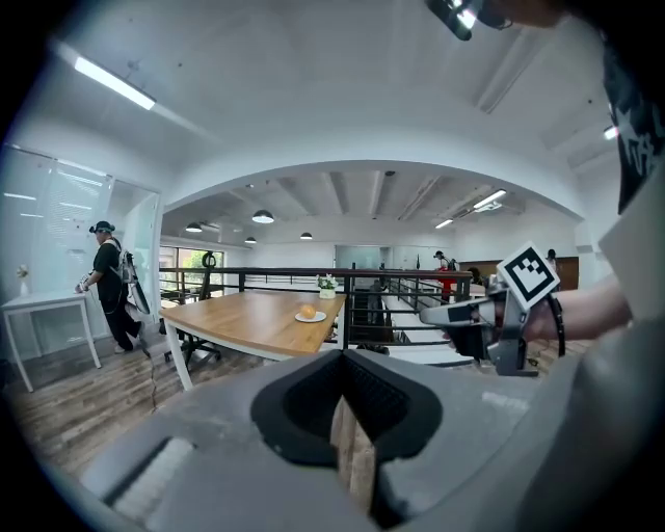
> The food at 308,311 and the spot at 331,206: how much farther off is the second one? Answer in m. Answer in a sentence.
Measured from the camera, the spot at 331,206 sits behind the food at 308,311 by 4.33 m.
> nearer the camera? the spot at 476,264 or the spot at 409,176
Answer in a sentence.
In the depth comparison of the spot at 476,264 and the spot at 409,176, the closer one is the spot at 409,176.
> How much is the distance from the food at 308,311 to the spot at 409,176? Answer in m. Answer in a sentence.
The segment joining the food at 308,311 and the spot at 409,176 has a length of 3.97 m.
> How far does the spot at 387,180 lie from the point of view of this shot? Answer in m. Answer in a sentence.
The camera is separated from the spot at 387,180 by 3.55 m.
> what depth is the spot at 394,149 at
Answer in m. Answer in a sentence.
Measured from the camera, the spot at 394,149 is 1.26 m away.
